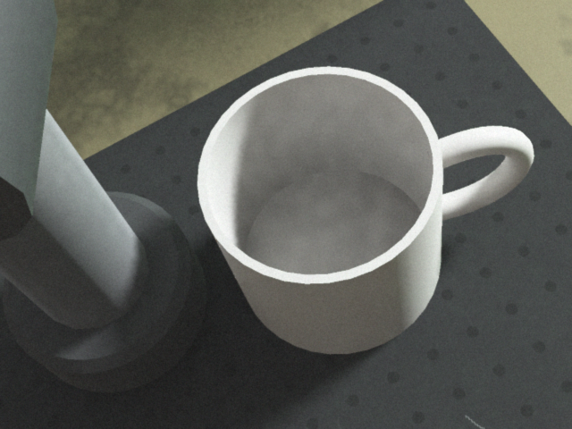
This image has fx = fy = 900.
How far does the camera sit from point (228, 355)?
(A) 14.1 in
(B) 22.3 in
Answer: A
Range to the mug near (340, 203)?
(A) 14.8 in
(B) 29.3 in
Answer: A
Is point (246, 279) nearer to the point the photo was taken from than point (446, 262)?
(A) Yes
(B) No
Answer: A
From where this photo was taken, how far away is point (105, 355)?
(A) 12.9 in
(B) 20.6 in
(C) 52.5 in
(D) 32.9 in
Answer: A
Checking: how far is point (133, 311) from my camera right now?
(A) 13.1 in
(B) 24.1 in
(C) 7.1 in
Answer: A
